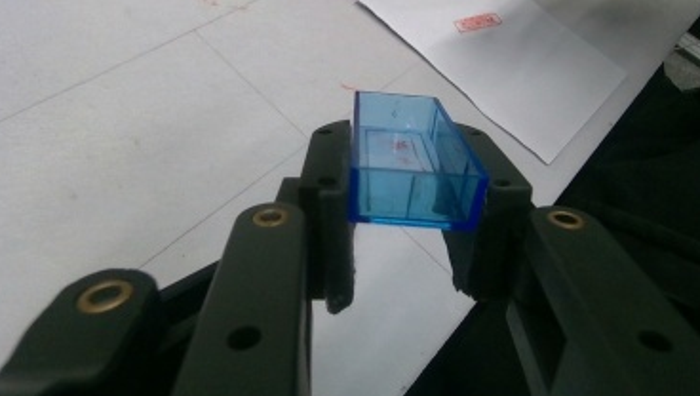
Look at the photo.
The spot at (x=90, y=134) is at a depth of 7.3 in.
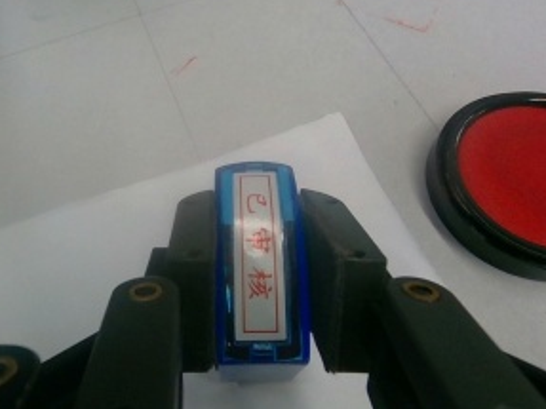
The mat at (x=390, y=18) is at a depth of 7.8 in.
